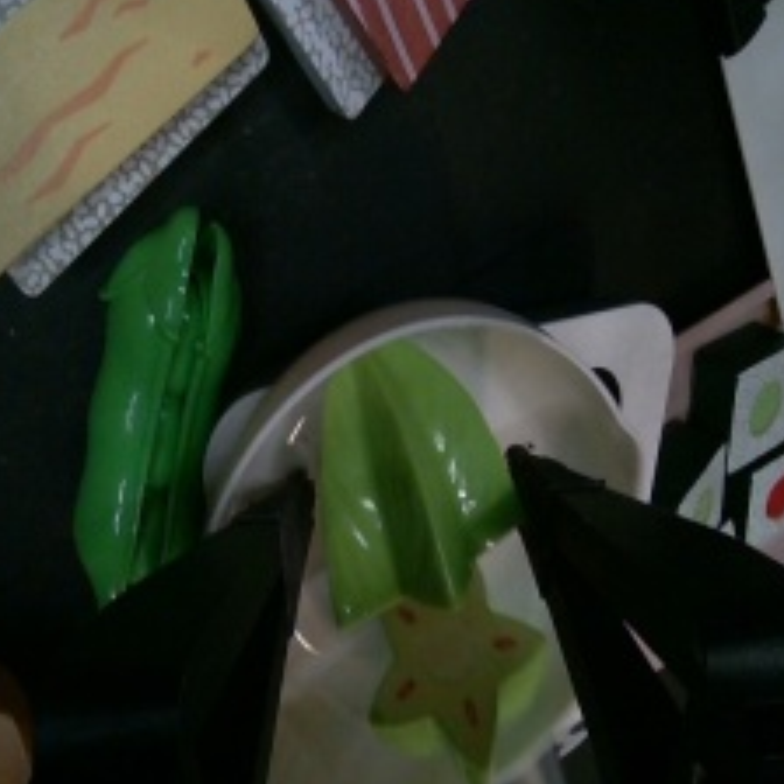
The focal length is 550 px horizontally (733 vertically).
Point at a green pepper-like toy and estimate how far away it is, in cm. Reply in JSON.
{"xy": [173, 316], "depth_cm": 13.0}
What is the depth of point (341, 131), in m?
0.15
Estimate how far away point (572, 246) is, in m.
0.19
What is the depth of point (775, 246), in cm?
21.2
